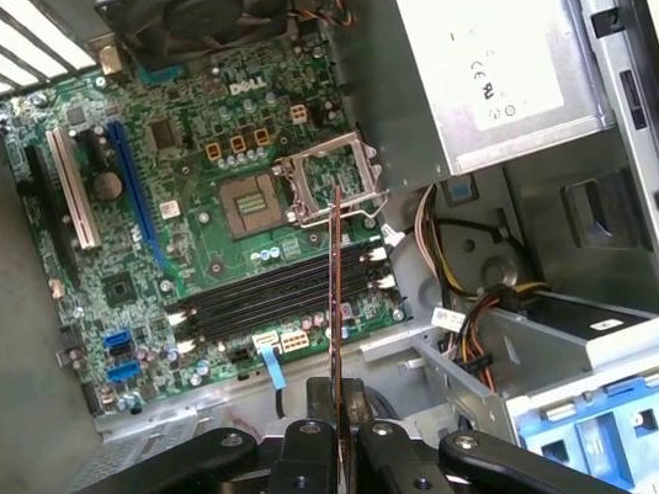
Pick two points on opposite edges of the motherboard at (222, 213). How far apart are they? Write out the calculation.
True span: about 24.9 cm
Edge pixels: (42, 260), (378, 173)
Span in the image = sqrt((378 - 42)^2 + (260 - 173)^2) = 347 px
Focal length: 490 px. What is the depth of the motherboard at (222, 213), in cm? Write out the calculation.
Depth = focal length * true span / span in the image = 490 * 24.9 / 347 = 35.2 cm
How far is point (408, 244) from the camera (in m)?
0.371
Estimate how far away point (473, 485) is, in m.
0.101
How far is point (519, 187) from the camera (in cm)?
36.0
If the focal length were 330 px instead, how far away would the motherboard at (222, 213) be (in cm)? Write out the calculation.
Depth = focal length * true span / span in the image = 330 * 24.9 / 347 = 23.7 cm
